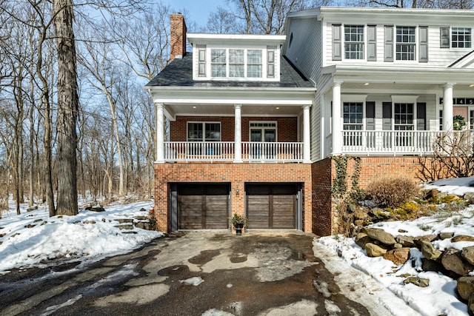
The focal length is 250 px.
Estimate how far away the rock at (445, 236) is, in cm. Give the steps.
Edge pixels: (438, 235), (454, 235)
Real size ~ 27.6 cm
Size in the image = 454 - 438 = 16 px
Depth = focal length * real size / size in the image = 250 * 27.6 / 16 = 431.2 cm
